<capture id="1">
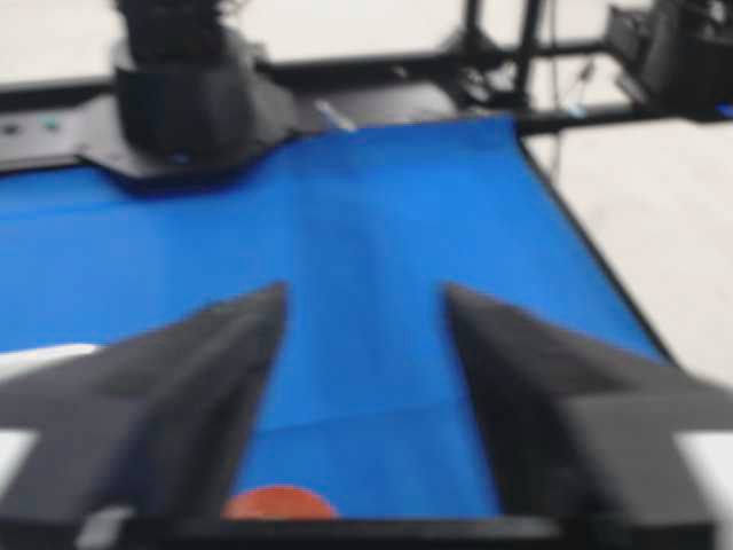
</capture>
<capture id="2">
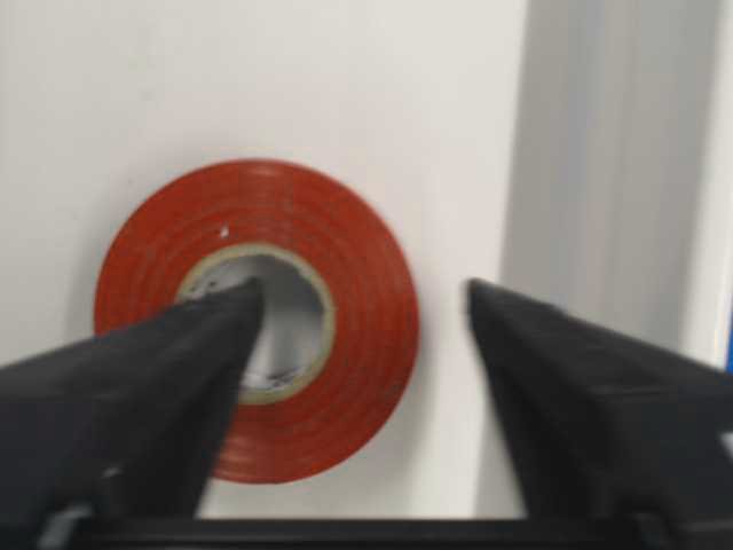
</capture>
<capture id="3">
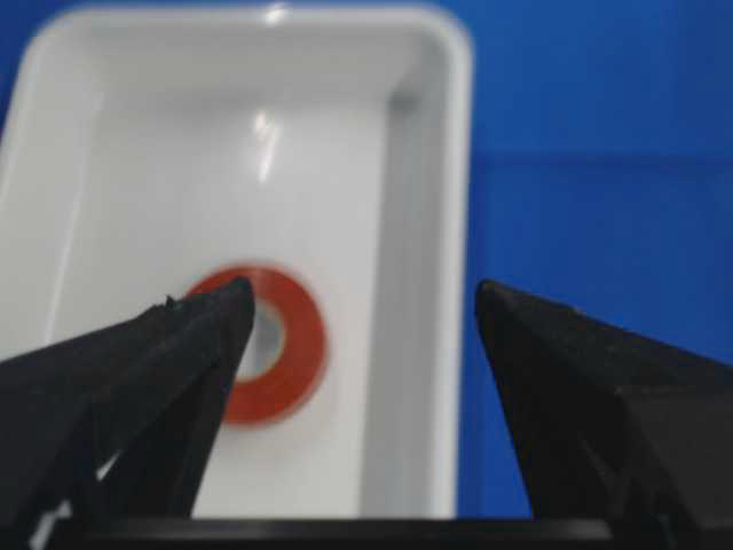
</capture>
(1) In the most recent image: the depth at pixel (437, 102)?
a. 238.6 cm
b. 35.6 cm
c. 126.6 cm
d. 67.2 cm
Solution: b
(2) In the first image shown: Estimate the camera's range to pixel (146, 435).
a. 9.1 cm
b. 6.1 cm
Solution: a
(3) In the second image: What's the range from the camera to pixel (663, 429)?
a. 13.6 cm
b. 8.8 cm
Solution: b
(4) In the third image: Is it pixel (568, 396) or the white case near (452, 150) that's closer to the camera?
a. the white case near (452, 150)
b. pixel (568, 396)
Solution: b
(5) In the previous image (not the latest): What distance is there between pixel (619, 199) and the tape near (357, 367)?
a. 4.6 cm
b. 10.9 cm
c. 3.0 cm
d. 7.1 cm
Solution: d
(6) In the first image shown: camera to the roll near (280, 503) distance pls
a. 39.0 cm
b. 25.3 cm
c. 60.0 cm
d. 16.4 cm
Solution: a
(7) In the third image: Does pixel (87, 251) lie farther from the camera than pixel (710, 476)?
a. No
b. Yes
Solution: b
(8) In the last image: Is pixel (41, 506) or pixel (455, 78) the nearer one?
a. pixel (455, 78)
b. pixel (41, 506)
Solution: b
